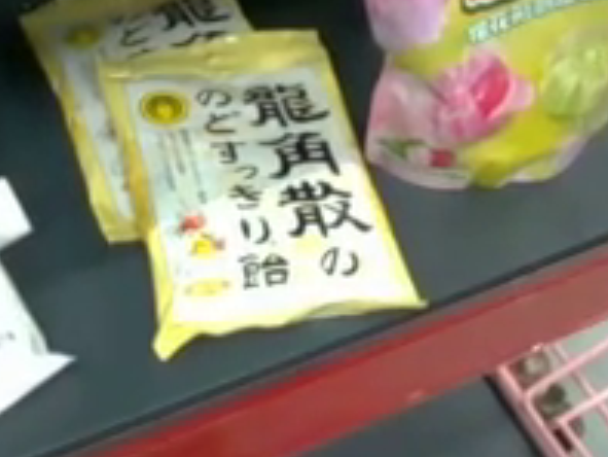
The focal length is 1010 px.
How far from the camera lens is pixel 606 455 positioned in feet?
3.18

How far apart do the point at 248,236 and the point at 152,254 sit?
0.156ft

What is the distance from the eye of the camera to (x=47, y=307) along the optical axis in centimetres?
49.2

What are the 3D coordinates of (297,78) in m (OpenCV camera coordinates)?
(-0.004, -0.084, 0.572)

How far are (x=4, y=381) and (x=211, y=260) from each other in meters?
0.11

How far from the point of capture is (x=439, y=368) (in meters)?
0.53

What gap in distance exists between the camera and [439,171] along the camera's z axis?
0.55 m

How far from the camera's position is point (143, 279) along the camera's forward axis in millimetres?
504

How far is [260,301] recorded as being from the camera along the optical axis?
0.48 meters

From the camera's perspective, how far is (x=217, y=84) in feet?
1.83

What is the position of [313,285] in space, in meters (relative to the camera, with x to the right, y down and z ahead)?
(0.003, 0.027, 0.495)

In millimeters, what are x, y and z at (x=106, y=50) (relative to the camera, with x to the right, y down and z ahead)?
(-115, -102, 576)

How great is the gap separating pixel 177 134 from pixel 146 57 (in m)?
0.07

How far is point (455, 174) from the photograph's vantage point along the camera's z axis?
55.2 cm

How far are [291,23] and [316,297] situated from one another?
21.4cm

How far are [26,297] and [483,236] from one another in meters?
0.24

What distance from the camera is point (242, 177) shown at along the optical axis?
1.707 ft

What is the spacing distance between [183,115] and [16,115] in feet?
0.34
